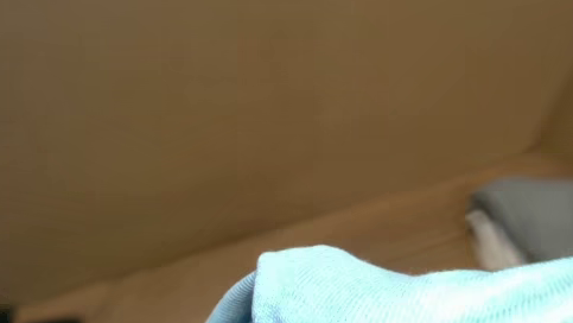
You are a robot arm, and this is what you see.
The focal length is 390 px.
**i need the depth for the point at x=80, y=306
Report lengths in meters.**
0.703 meters.

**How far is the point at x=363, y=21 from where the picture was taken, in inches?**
22.4 inches.

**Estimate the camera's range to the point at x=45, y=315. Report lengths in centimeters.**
69.2 centimeters.

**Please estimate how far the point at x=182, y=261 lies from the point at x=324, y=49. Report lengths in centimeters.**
49.0 centimeters.

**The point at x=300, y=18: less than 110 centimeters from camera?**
Yes.

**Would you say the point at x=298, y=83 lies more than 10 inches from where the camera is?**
Yes.

